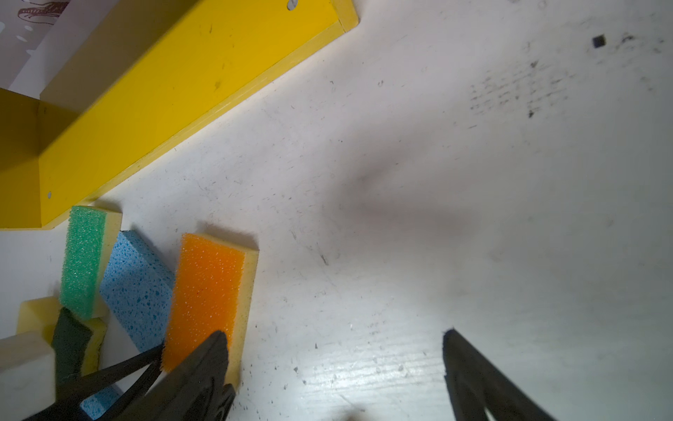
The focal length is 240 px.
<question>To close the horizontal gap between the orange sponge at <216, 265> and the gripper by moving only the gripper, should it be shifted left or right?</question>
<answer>left</answer>
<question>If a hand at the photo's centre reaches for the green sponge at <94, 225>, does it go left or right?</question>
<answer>left</answer>
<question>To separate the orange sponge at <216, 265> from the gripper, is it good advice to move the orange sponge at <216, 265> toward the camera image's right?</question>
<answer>no</answer>
